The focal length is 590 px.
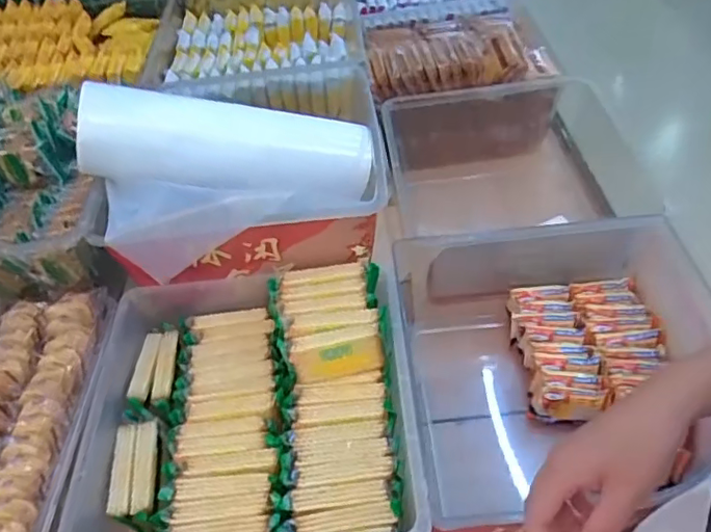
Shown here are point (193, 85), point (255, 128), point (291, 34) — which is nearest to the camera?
point (255, 128)

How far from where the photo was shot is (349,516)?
1.645 feet

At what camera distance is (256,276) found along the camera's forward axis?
2.092ft

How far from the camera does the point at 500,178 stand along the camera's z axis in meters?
0.963

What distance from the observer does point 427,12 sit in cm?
108.6

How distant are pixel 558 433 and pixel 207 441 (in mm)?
366

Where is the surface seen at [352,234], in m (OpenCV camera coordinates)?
(-0.003, -0.032, 0.599)

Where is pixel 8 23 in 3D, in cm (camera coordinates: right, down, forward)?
(-51.8, -36.2, 87.5)

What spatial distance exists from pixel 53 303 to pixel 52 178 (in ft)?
0.547

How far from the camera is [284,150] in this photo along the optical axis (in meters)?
0.648

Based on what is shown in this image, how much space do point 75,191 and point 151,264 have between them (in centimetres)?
17.4

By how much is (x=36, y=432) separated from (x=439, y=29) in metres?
0.877

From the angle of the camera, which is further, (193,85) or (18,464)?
(193,85)

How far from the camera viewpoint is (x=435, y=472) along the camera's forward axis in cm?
61.9

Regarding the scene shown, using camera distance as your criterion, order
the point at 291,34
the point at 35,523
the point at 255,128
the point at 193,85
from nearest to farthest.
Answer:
the point at 35,523
the point at 255,128
the point at 193,85
the point at 291,34

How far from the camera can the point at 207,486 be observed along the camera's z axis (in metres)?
0.524

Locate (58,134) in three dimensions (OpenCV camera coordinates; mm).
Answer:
(-355, -157, 702)

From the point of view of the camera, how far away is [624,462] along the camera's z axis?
0.361 meters

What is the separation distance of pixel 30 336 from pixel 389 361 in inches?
14.28

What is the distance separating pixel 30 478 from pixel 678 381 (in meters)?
0.494

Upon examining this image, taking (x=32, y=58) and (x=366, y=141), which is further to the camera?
(x=32, y=58)

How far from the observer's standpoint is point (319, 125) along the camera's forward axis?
2.211 ft

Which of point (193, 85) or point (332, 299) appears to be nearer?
point (332, 299)
